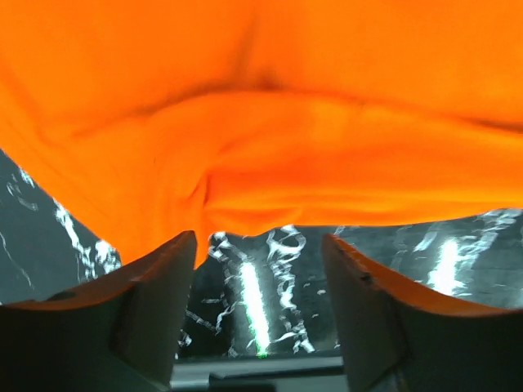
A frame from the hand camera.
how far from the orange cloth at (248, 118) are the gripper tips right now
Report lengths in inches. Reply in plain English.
3.3 inches from the fingertips.
